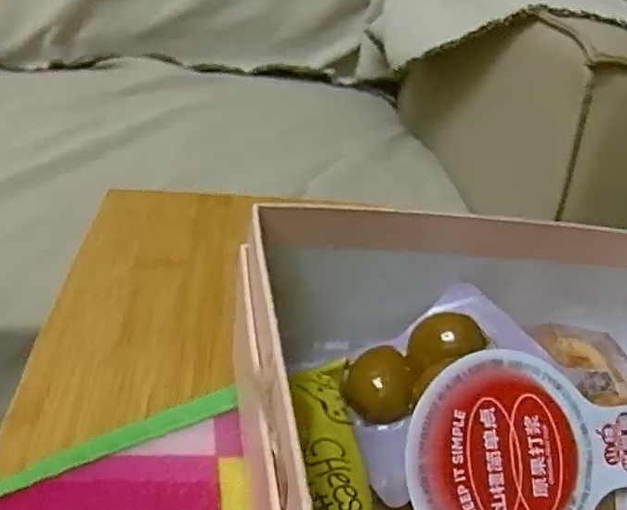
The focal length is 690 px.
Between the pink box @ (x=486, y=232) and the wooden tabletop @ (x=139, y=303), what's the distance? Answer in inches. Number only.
6.1
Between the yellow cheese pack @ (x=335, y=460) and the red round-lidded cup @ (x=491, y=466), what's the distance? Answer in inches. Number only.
1.8
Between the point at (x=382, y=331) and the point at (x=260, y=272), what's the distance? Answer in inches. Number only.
2.8
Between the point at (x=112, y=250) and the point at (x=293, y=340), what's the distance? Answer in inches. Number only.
5.7
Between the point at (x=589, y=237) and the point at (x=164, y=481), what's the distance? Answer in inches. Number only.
6.8
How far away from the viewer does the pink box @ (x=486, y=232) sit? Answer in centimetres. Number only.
24.1
